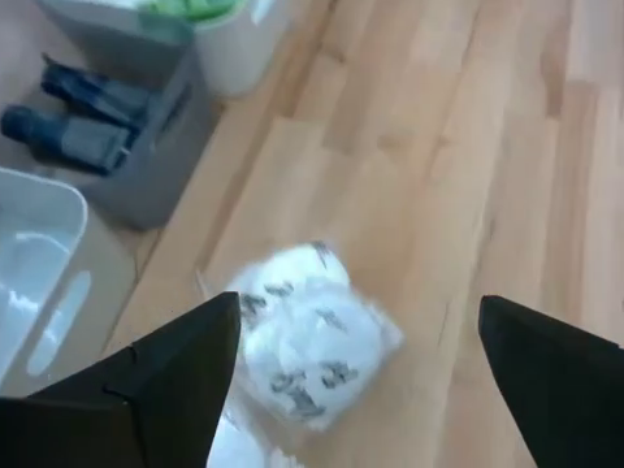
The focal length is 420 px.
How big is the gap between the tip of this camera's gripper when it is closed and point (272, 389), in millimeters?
124

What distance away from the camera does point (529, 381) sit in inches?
3.28

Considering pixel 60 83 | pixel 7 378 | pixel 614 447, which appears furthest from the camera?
pixel 60 83

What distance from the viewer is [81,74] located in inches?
13.59

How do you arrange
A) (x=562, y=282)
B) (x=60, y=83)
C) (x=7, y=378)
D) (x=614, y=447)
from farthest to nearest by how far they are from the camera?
(x=60, y=83) > (x=562, y=282) > (x=7, y=378) > (x=614, y=447)

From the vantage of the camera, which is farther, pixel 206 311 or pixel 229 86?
pixel 229 86

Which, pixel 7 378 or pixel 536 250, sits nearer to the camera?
pixel 7 378

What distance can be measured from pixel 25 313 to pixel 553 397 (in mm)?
327

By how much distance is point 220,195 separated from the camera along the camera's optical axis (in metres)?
0.325

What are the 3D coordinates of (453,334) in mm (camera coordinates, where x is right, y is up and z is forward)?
(92, -66, 271)

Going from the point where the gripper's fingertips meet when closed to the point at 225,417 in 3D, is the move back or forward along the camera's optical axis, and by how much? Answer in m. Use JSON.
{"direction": "forward", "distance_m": 0.120}

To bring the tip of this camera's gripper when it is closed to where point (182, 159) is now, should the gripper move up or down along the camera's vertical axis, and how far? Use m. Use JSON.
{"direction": "up", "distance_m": 0.074}

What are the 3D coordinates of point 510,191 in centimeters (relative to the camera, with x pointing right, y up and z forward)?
(14.9, 3.2, 31.0)

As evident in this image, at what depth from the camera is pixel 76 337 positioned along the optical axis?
24.7 cm

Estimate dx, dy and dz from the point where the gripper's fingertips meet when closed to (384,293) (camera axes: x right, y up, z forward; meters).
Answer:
(0.036, -0.020, 0.176)

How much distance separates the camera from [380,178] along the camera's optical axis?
32.2 cm

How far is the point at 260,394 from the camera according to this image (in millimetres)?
217

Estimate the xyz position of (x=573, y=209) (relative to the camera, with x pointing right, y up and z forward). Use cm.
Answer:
(19.2, 1.8, 30.1)

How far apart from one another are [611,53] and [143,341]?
1.452 feet

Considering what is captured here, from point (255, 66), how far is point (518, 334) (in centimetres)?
32.3

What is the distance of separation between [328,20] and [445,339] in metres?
0.305

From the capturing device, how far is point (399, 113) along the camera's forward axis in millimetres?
346

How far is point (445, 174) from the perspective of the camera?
32.0 cm

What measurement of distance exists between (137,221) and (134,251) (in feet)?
0.075

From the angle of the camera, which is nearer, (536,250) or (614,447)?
(614,447)

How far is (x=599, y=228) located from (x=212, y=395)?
30.9 centimetres

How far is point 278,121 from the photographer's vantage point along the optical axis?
1.148 ft
